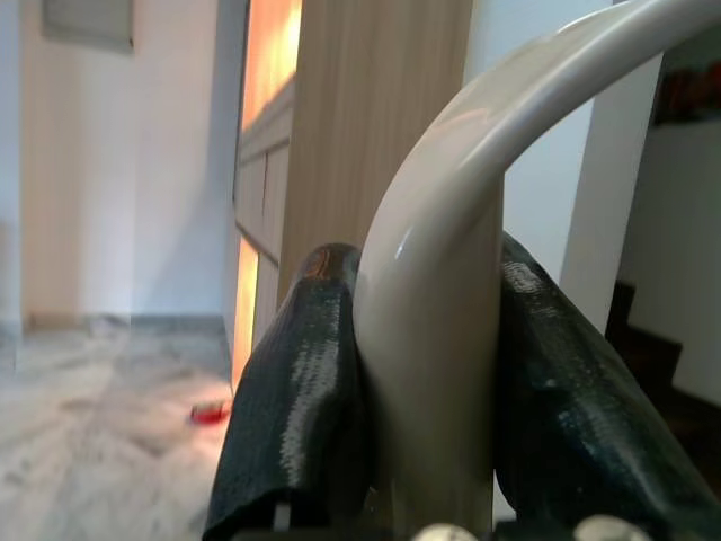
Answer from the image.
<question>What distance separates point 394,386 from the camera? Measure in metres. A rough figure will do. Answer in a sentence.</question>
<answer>Point 394,386 sits 0.06 metres from the camera.</answer>
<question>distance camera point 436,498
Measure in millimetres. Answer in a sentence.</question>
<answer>The z-distance from the camera to point 436,498 is 65 millimetres.</answer>
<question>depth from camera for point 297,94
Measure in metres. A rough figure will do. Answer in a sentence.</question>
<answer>Point 297,94 lies at roughly 1.03 metres from the camera.</answer>
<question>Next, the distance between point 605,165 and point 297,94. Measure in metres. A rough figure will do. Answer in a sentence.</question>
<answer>The straight-line distance between point 605,165 and point 297,94 is 0.65 metres.</answer>
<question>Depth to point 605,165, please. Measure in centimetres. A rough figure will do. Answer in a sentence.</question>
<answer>Seen from the camera, point 605,165 lies at a depth of 83 centimetres.</answer>
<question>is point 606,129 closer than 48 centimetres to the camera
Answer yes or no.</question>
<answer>no</answer>
